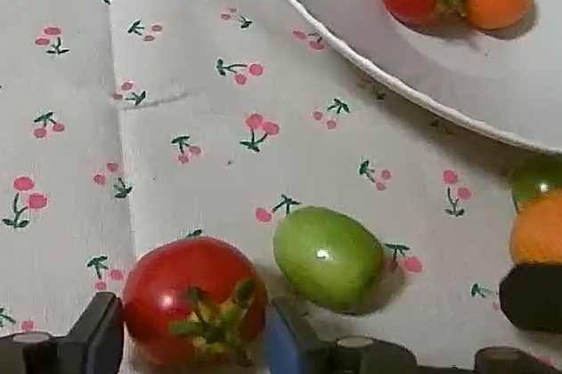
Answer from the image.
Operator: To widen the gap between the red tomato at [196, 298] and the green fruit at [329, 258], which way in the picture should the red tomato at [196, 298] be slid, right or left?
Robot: left
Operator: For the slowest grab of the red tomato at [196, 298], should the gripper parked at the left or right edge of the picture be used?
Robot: right
